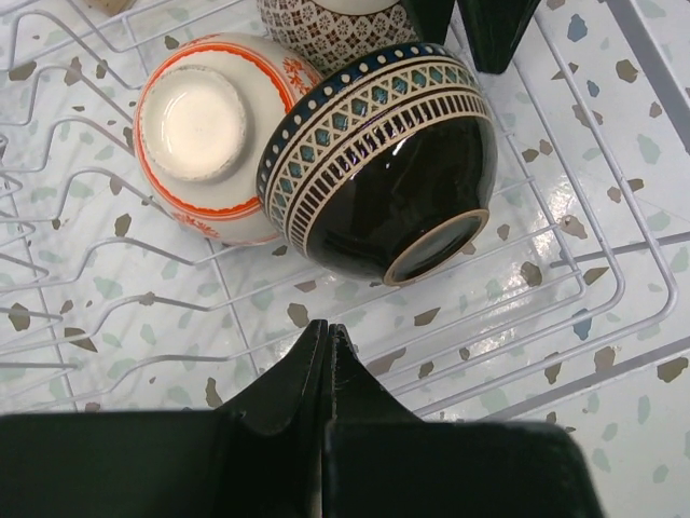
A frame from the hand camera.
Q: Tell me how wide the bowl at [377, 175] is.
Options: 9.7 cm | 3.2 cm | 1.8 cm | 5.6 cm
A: 9.7 cm
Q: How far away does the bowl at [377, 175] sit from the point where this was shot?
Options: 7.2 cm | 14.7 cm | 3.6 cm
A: 14.7 cm
